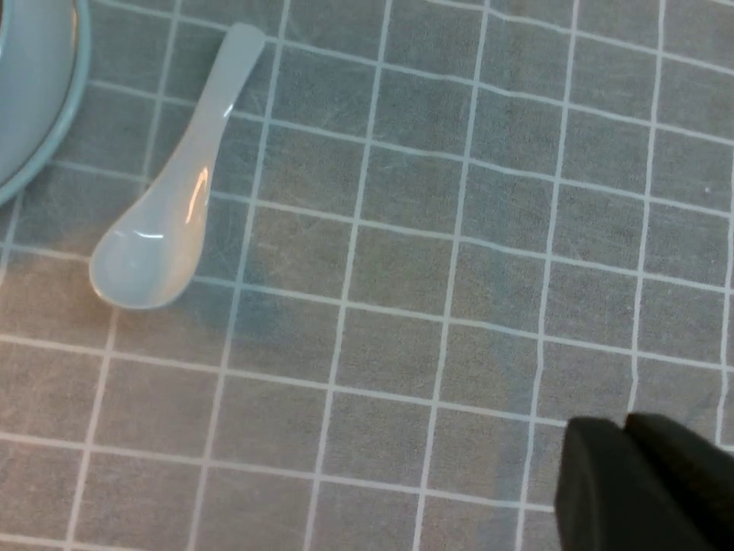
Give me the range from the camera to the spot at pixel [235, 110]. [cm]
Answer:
roughly 32.1 cm
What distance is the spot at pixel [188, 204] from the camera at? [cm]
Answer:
roughly 29.8 cm
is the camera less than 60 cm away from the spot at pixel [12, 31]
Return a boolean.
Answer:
true
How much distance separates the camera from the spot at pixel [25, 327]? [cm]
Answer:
roughly 29.1 cm
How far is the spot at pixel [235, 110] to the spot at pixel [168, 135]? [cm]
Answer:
roughly 3.2 cm
